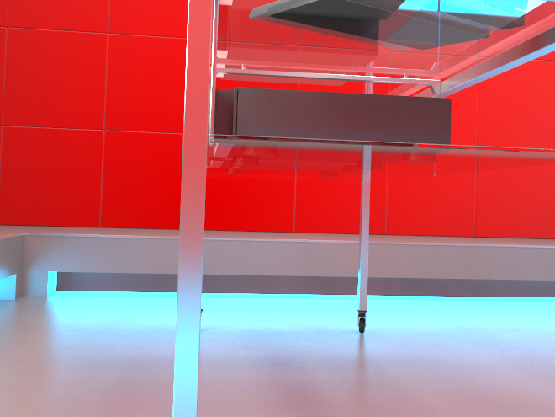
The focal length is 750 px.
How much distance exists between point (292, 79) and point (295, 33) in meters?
0.46

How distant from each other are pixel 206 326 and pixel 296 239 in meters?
0.82

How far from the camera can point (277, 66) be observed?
5.01ft

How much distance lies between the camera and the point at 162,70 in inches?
153

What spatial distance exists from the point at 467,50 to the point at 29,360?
4.21 ft

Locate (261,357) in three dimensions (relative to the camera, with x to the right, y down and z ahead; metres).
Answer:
(-0.04, 0.39, 1.97)

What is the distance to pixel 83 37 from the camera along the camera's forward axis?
12.6 feet

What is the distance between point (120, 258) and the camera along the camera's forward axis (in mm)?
3080

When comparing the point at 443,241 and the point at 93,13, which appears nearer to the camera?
the point at 443,241

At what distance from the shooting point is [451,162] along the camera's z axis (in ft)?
3.74

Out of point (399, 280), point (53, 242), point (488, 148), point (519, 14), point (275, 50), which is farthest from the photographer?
point (399, 280)

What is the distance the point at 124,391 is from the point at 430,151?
37.6 inches

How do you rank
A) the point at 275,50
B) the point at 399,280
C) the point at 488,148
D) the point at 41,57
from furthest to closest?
the point at 41,57 > the point at 399,280 > the point at 275,50 > the point at 488,148

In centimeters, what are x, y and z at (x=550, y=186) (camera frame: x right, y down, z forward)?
(152, -12, 410)

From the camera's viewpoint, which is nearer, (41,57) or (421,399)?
(421,399)

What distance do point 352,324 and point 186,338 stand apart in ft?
5.96

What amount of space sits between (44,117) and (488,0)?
126 inches

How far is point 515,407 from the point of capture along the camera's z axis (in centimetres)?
154

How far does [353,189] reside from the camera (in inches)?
157

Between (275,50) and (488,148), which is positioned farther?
(275,50)

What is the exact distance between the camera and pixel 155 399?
5.04 ft

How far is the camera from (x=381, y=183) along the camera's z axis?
4.01 metres

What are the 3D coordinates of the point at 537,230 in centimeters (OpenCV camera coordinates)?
(145, 12, 410)
